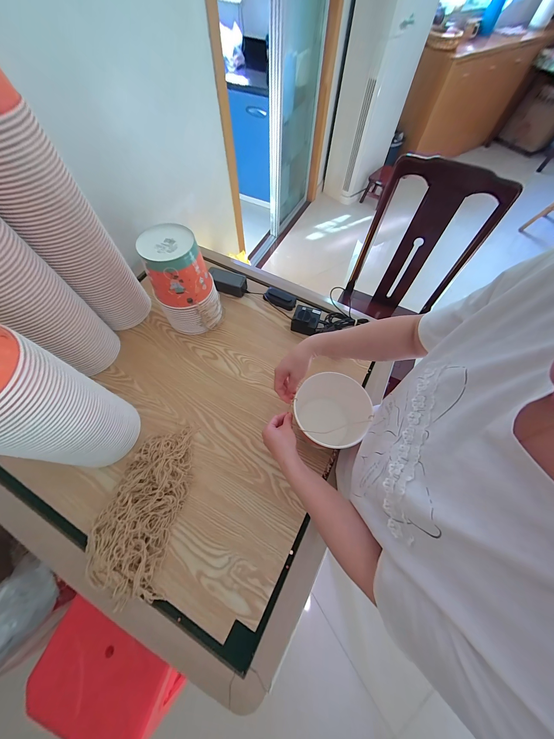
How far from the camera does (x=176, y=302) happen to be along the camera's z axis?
0.62 metres

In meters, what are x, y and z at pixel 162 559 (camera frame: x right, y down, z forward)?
(-0.229, 0.382, 0.492)

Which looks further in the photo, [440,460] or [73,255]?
[73,255]

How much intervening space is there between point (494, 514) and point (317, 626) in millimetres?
1622

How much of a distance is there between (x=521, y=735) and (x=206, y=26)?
1.59 m

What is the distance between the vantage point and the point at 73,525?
20.60 inches

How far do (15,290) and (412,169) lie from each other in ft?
3.92

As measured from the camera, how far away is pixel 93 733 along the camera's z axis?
50.3 centimetres

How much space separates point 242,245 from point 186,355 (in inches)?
49.05

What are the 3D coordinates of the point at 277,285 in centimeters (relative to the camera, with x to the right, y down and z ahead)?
(0.2, -29.1, 85.3)

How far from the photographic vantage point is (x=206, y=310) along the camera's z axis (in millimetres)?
671

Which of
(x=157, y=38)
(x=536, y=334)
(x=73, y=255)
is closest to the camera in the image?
(x=536, y=334)

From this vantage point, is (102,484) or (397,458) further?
(102,484)

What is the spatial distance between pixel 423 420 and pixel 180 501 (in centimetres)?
51.1

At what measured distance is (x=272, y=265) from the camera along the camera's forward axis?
2.10 meters

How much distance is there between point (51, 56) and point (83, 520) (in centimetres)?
209.1

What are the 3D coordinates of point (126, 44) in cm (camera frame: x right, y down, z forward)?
(-62.1, -134.2, 101.1)

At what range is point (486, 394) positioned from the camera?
0.24m

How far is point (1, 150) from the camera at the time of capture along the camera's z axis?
0.39 meters

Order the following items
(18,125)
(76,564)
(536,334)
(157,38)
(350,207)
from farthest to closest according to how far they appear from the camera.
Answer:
(350,207)
(157,38)
(76,564)
(18,125)
(536,334)

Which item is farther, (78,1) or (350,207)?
(350,207)

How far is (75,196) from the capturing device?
1.623 ft

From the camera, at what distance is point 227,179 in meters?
1.32
